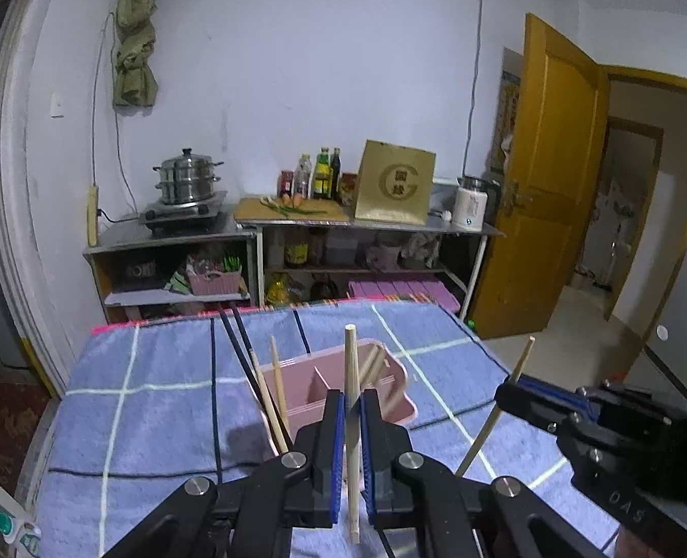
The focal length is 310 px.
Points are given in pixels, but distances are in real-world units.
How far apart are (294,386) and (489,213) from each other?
1.321 metres

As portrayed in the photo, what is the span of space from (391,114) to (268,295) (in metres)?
1.108

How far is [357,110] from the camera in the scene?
141.6cm

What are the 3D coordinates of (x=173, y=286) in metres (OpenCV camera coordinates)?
(-0.711, 0.012, 1.178)

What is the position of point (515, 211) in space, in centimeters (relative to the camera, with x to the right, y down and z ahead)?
(86.4, -36.6, 140.0)

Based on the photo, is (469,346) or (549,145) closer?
(469,346)

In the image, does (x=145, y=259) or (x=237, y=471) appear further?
(x=145, y=259)

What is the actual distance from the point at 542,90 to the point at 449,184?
0.745 m

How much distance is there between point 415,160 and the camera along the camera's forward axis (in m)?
1.130

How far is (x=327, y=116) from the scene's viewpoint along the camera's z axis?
1.405 m

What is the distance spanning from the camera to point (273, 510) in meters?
0.056

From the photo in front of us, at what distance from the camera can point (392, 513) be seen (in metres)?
0.059

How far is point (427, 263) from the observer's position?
5.553 ft

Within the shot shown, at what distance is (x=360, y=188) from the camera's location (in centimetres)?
118.6

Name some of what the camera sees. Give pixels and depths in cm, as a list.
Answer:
- kettle [470,208]: 128.0 cm
- steamer pot [187,183]: 111.0 cm
- pink chopstick basket [399,409]: 31.2 cm
- blue checked tablecloth [154,420]: 34.6 cm
- yellow door [552,190]: 140.1 cm
- pale wooden chopstick [351,369]: 11.6 cm

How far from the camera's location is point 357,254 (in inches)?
64.51

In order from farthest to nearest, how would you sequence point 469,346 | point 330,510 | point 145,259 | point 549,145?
point 549,145, point 145,259, point 469,346, point 330,510

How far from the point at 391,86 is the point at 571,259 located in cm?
155.3
